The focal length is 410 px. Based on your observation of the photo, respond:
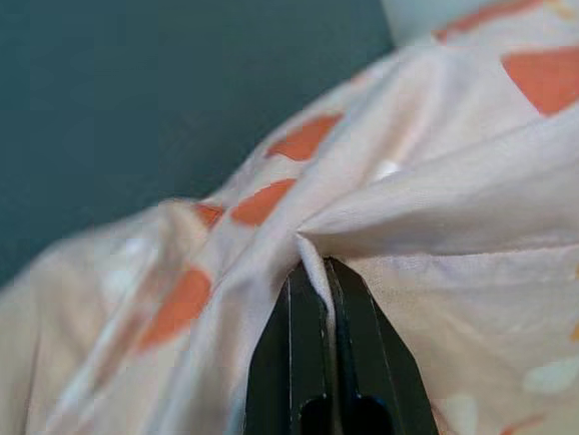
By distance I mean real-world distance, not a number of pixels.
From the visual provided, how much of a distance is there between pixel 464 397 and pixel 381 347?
0.150 ft

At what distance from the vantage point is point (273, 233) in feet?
0.33

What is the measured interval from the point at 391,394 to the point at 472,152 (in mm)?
65

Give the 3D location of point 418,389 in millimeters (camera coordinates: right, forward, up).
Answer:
(22, 69, -30)

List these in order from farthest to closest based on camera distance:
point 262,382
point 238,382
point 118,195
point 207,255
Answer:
point 118,195, point 207,255, point 238,382, point 262,382

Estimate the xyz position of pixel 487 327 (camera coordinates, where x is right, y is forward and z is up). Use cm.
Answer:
(5.3, 10.7, -2.9)

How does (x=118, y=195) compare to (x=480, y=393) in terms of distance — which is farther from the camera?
(x=118, y=195)

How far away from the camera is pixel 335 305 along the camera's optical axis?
0.278ft

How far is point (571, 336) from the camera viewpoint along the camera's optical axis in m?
0.11

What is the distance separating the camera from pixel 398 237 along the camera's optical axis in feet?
0.34

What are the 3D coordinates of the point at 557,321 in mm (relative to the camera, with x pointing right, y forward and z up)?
(71, 106, -28)

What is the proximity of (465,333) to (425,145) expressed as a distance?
0.05 metres

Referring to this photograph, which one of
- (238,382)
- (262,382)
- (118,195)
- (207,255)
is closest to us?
(262,382)

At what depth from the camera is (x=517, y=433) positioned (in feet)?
0.34

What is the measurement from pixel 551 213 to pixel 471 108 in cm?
3.7

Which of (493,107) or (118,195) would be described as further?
(118,195)

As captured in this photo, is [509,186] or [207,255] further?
[207,255]

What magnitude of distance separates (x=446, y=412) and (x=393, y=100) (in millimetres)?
87

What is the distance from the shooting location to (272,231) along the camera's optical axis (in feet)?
0.33

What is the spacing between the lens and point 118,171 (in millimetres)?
291

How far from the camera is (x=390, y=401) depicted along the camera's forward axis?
65mm

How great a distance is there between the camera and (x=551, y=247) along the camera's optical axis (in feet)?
0.34

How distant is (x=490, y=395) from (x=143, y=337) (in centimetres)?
10.1
